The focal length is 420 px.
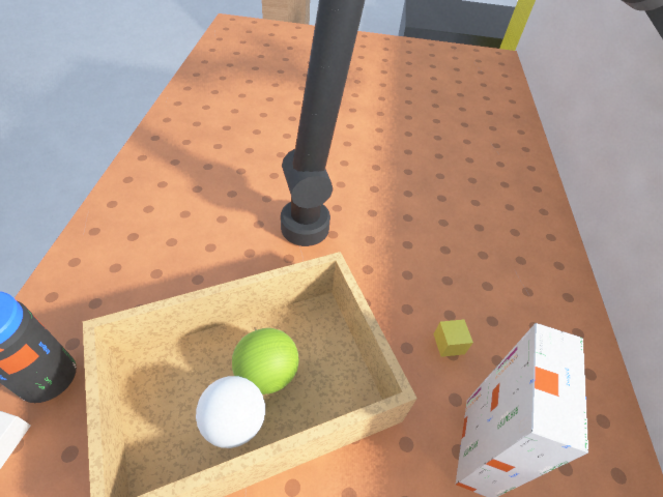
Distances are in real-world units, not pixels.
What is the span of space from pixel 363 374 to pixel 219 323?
7.52 inches

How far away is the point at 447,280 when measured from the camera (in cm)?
61.5

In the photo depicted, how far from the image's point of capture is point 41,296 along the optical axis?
551mm

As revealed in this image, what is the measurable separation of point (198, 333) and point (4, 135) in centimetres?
181.8

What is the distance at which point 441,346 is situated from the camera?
1.743 feet

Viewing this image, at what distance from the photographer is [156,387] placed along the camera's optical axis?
0.484m

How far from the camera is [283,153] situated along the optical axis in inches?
30.40

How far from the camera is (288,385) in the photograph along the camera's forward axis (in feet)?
1.628

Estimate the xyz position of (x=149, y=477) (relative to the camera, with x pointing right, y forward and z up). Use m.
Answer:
(-0.184, 0.426, -0.232)

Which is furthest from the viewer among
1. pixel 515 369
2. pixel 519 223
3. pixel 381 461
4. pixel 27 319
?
pixel 519 223

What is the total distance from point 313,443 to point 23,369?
0.290m

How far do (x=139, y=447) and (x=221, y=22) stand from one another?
103.3cm

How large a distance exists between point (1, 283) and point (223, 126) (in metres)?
1.023

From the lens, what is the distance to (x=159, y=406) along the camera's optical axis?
1.545 ft

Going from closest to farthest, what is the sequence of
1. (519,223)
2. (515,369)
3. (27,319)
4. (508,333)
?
(515,369) < (27,319) < (508,333) < (519,223)

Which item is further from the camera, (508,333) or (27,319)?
(508,333)

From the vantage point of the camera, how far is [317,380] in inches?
19.78

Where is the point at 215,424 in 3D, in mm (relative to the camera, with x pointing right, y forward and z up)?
(-106, 388, -161)

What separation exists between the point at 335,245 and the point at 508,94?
61.8 cm

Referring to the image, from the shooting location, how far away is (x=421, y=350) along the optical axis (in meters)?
0.540

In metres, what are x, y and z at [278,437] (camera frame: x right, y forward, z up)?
(-0.058, 0.459, -0.206)

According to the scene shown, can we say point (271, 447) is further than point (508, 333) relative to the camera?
No

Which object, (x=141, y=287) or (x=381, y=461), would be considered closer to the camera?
(x=381, y=461)
